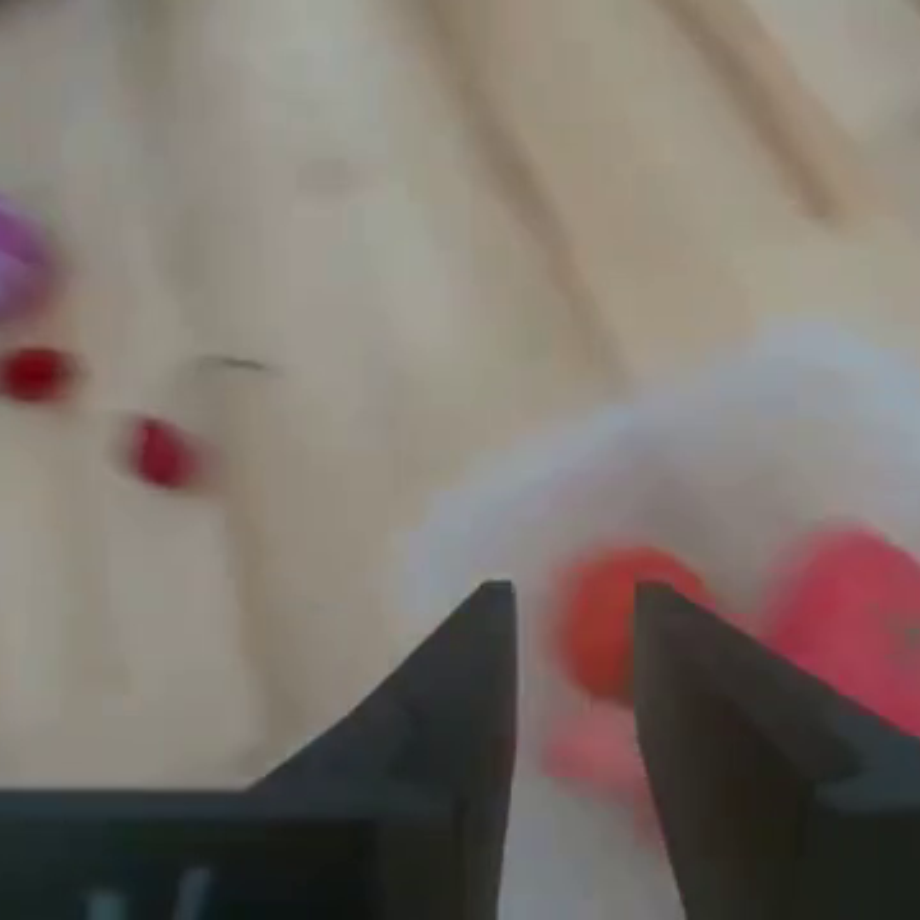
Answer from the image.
1. The red cherry at pixel (162, 445), the red fruit at pixel (599, 583): which is nearer to the fingertips?
red fruit
